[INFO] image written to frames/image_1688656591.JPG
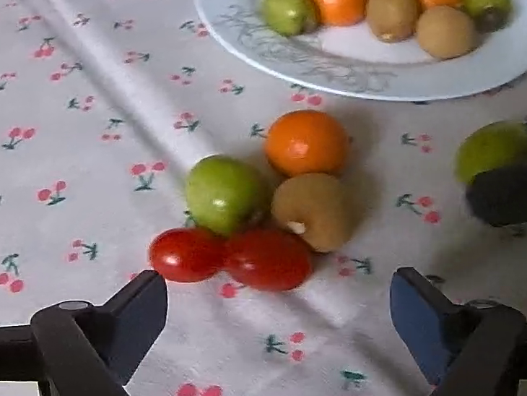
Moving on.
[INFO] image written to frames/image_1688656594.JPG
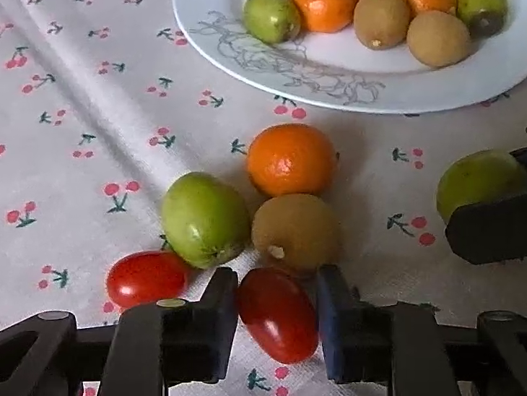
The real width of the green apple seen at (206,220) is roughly 3.2 cm.
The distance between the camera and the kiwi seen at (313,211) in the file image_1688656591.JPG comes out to 18.4 cm.
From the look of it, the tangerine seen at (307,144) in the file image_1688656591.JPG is 20.0 cm from the camera.
